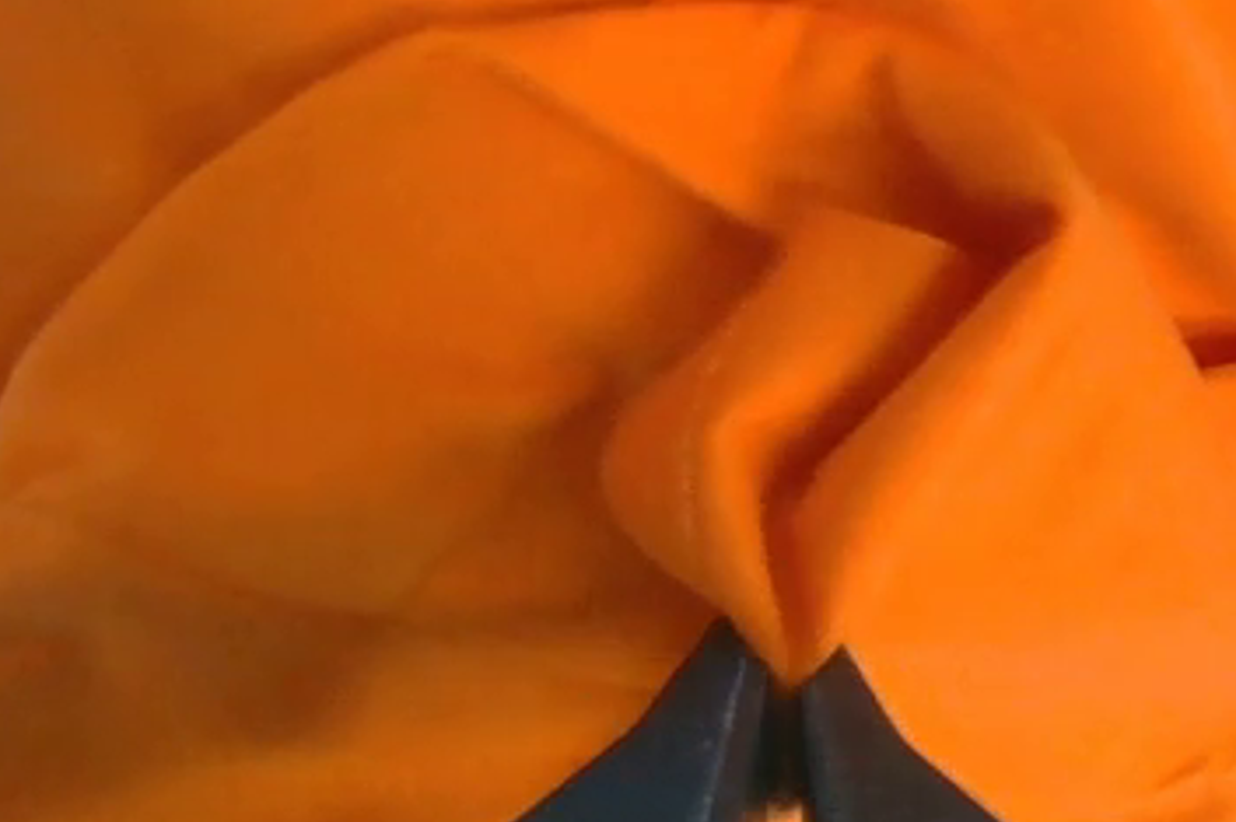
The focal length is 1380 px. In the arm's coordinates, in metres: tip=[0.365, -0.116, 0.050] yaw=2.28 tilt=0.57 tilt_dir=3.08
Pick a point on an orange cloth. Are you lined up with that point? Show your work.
Orange cloth: pixel (421, 169)
Where the gripper would land: (720, 580)
Error right in the image ≈ -0.029 m
Error up in the image ≈ 0.051 m
Image right, in the arm's axes = (cos(yaw), sin(yaw)) = (cos(2.28), sin(2.28)) = (-0.651, 0.759)
Image up, in the arm's axes = (-sin(yaw), cos(yaw)) = (-0.759, -0.651)
Move = error right × image right + error up × image up = -0.029 × (-0.651, 0.759) + 0.051 × (-0.759, -0.651) = (-0.020, -0.055) m
Target = tip + move = (0.365, -0.116) + (-0.020, -0.055) = (0.345, -0.171) m
Length of the move = √((-0.020)² + (-0.055)²) = 0.059 m
Lined up (within 0.02 m)? 0.059 ≥ 0.02, so no
